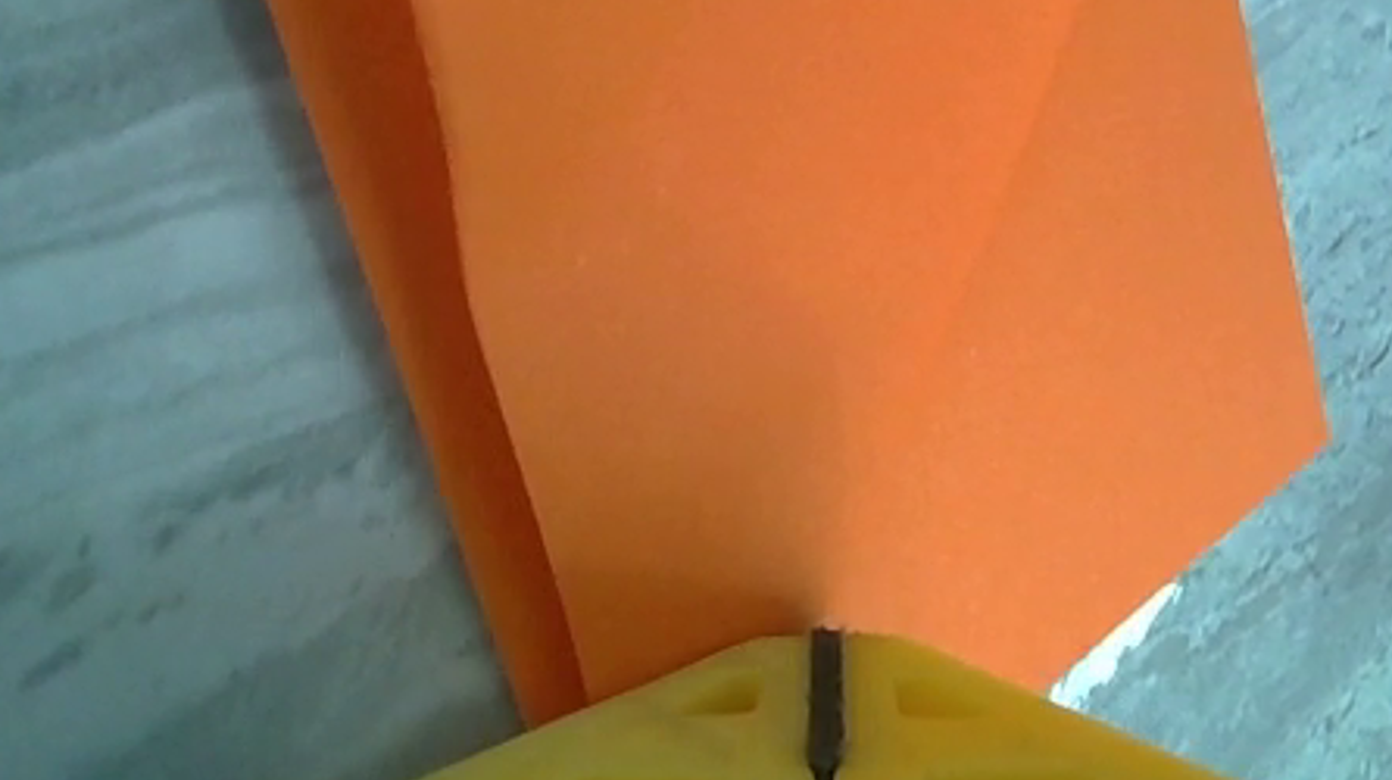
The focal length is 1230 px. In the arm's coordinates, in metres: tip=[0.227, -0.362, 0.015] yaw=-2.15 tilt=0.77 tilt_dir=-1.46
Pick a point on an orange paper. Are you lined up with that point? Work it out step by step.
Orange paper: at (813, 51)
Spot straight below the gripper: (794, 695)
Offset right in the picture ≈ -0.003 m
Offset up in the picture ≈ 0.049 m
Picture right, in the arm's axes = (cos(yaw), sin(yaw)) = (cos(-2.15), sin(-2.15)) = (-0.547, -0.837)
Picture up, in the arm's axes = (-sin(yaw), cos(yaw)) = (0.837, -0.547)
Move = offset right × picture right + offset up × picture up = -0.003 × (-0.547, -0.837) + 0.049 × (0.837, -0.547) = (0.043, -0.024) m
New position = tip + move = (0.227, -0.362) + (0.043, -0.024) = (0.270, -0.386) m
Distance to move = √(0.043² + (-0.024)²) = 0.049 m
Lined up (within 0.02 m)? 0.049 ≥ 0.02, so no
